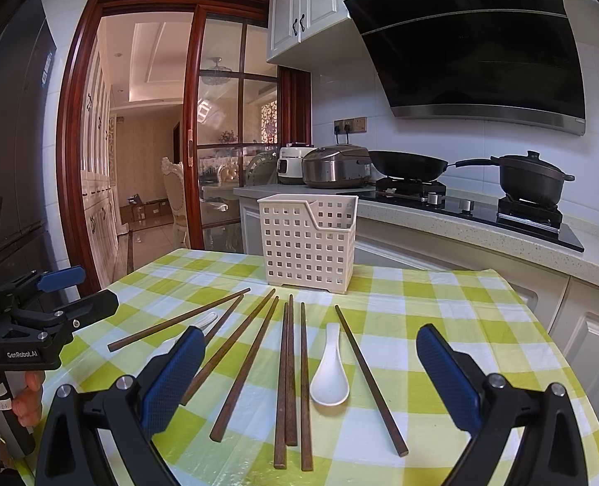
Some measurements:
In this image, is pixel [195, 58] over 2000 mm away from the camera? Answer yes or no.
No
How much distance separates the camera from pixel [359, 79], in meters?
1.250 m
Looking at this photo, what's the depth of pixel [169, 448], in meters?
0.137 m
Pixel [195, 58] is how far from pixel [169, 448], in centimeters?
169.5 cm
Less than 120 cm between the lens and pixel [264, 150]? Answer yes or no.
No
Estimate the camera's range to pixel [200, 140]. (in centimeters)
137.9 cm
